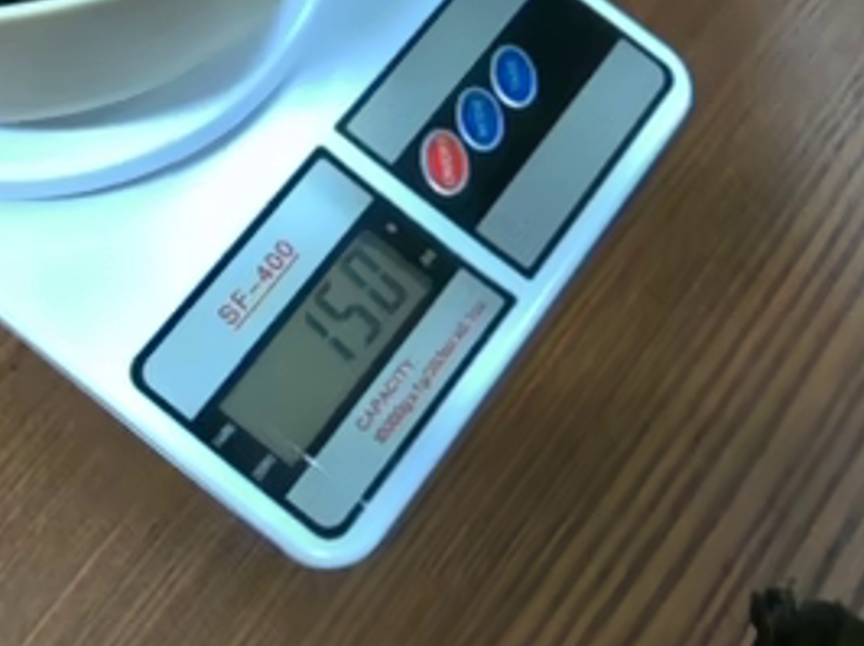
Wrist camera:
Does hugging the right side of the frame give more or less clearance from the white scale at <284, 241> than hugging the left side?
more
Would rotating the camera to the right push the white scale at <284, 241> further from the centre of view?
yes
